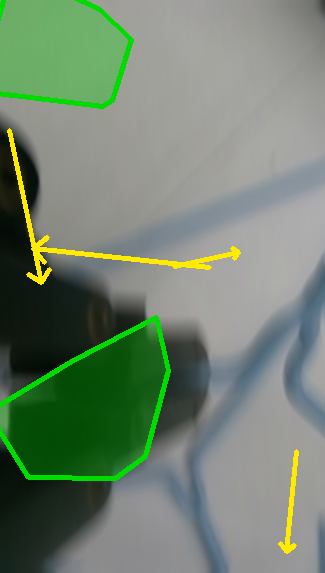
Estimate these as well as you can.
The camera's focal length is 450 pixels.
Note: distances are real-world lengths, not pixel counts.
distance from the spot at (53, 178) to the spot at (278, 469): 16.8 cm.
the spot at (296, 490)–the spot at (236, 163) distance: 16.5 cm.
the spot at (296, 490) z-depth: 19.8 cm.
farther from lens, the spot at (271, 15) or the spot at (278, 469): The spot at (271, 15).
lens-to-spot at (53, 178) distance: 21.3 cm.
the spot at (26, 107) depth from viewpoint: 22.0 cm.
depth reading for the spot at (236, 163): 24.0 cm.
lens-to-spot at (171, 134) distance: 23.5 cm.
